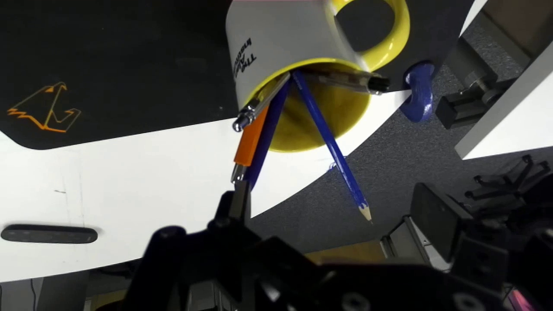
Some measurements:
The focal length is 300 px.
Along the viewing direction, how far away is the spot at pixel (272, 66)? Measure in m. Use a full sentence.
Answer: The depth of the spot at pixel (272, 66) is 0.15 m.
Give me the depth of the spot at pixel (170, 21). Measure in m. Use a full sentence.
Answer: The depth of the spot at pixel (170, 21) is 0.22 m.
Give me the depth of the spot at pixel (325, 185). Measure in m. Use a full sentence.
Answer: The distance between the camera and the spot at pixel (325, 185) comes out to 2.16 m.
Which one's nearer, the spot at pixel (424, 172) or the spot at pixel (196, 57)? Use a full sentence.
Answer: For the spot at pixel (424, 172) versus the spot at pixel (196, 57), closer to the camera is the spot at pixel (196, 57).
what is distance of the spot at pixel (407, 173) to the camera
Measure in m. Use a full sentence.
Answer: The distance from the camera to the spot at pixel (407, 173) is 2.27 m.
